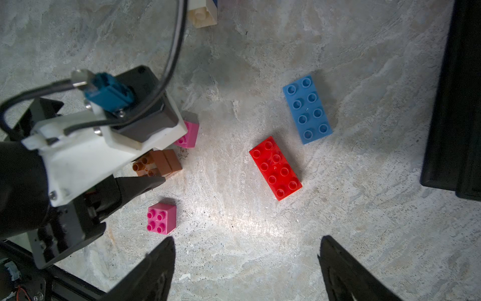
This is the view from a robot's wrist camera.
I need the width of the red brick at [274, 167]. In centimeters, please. 3 cm
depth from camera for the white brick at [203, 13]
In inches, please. 8 in
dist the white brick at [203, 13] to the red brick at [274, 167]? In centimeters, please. 19 cm
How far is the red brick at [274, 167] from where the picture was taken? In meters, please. 0.19 m
